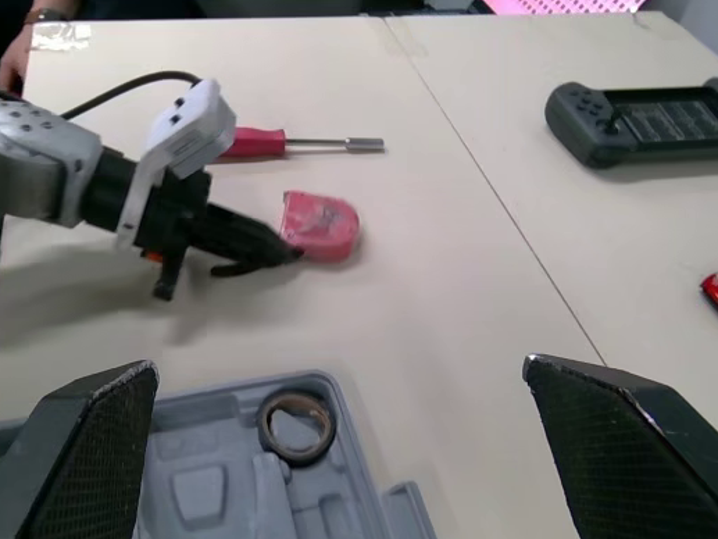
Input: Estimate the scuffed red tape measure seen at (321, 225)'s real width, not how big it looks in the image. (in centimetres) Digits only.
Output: 5.5
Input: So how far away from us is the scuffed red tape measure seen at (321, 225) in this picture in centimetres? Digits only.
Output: 39.9
